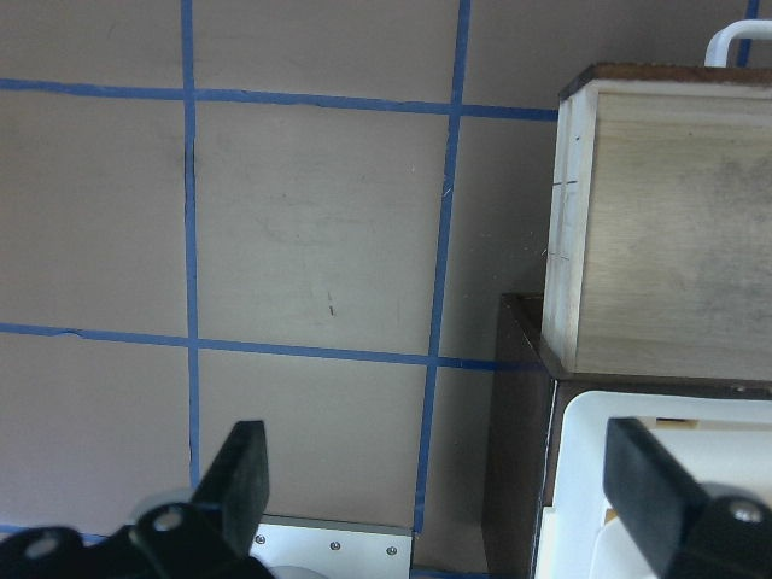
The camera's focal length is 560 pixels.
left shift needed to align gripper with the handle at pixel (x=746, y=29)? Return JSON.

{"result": false}

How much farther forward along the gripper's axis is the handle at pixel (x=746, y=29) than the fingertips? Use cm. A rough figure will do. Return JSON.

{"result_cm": 22}

